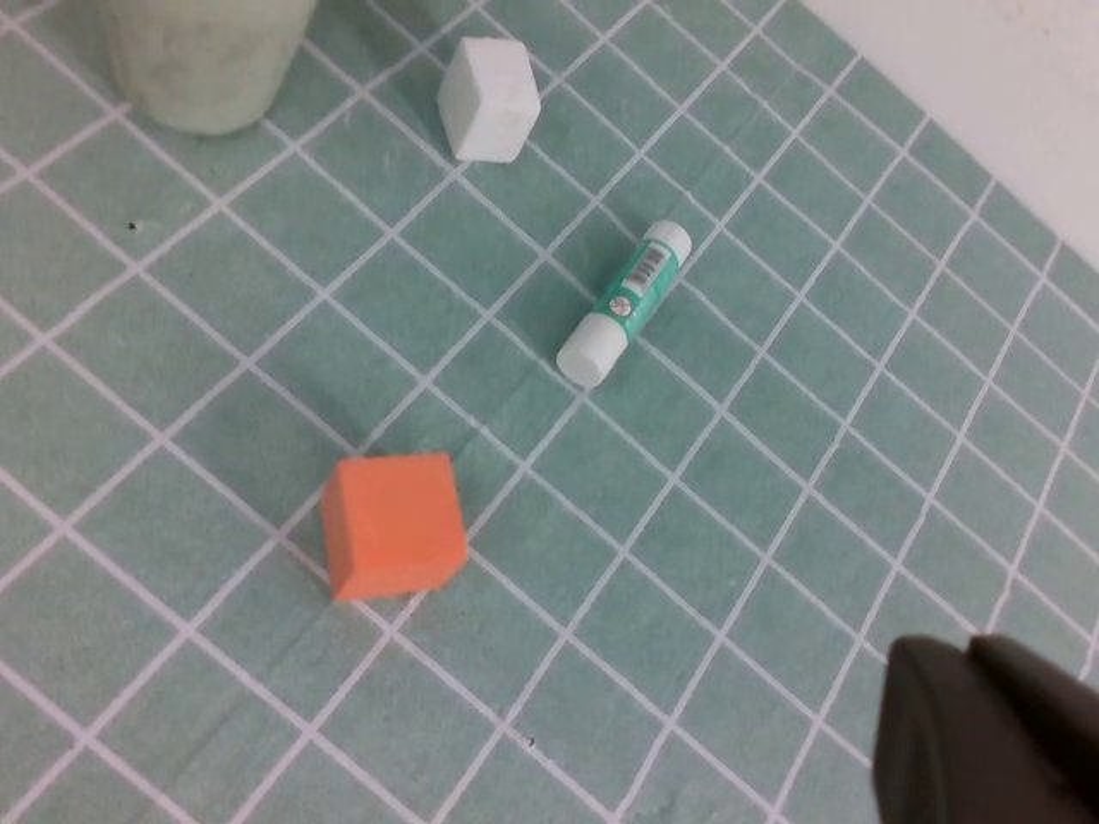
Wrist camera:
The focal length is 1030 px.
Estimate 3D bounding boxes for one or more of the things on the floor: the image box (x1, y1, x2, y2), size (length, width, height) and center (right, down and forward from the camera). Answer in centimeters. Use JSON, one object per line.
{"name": "orange cube", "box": [321, 453, 467, 601], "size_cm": [3.8, 3.8, 3.8], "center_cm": [-5.3, 3.9, 32.9]}
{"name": "green glue stick", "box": [556, 221, 692, 388], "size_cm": [8.1, 2.1, 2.0], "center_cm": [2.9, -4.2, 41.5]}
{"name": "white block", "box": [438, 38, 541, 163], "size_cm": [3.4, 2.8, 3.7], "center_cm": [-2.6, -12.1, 41.4]}

